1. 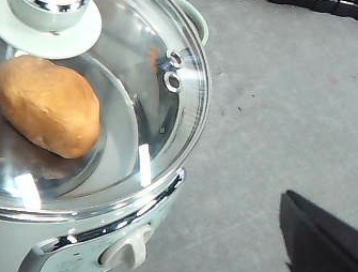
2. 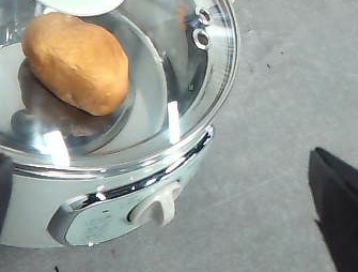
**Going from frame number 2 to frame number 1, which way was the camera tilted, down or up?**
up

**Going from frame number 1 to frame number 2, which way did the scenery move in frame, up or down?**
up

